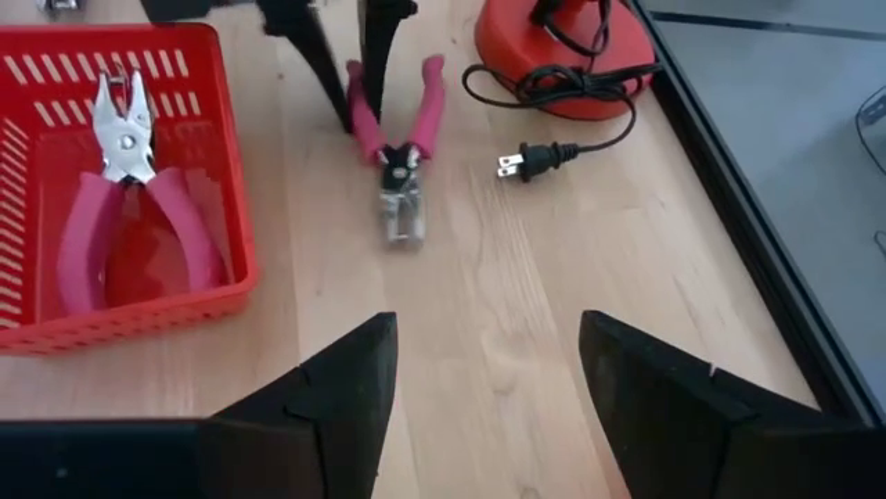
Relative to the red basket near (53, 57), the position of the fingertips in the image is lower.
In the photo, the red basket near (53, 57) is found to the left of the gripper.
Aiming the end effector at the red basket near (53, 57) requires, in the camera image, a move up.
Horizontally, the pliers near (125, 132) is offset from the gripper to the left.
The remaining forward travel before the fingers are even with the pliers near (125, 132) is 5.0in.
